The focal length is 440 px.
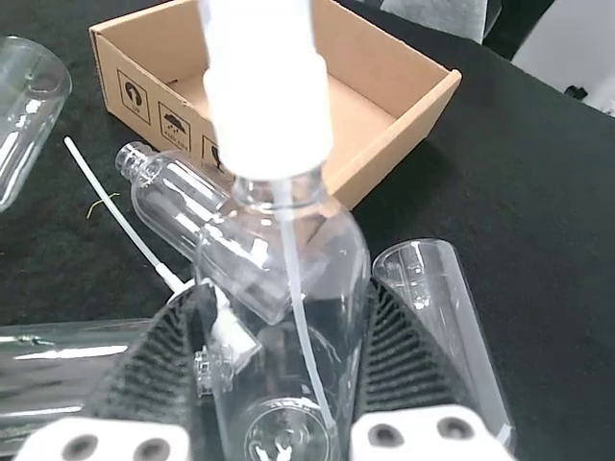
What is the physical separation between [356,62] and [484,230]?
0.444 ft

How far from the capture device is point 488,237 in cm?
25.0

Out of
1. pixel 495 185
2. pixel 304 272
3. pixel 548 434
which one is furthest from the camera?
pixel 495 185

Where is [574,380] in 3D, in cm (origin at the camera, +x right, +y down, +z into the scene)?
(13.0, 7.4, 20.8)

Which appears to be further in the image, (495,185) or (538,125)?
(538,125)

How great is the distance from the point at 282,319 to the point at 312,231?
0.022 metres

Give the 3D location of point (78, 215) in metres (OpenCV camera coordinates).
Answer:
(-0.106, -0.004, 0.209)

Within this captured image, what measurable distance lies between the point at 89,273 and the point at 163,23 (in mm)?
149

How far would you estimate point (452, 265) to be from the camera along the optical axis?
0.189 metres

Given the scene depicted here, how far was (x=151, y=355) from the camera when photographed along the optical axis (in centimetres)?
9.5

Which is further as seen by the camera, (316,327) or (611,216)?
(611,216)

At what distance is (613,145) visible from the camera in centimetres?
32.4

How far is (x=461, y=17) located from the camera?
377mm

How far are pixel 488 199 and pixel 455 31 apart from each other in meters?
0.193

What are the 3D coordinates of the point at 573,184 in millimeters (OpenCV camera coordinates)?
(180, -26, 291)

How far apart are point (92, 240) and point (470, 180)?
21.8 cm

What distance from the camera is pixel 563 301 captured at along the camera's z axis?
0.769ft

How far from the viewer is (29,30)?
0.276 meters

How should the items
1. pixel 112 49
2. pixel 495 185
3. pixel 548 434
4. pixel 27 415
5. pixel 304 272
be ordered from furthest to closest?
pixel 495 185
pixel 112 49
pixel 548 434
pixel 27 415
pixel 304 272

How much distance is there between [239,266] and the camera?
100 millimetres

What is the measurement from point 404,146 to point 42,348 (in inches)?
7.78

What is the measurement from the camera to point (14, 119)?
8.02 inches

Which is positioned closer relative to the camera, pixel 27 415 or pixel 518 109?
pixel 27 415
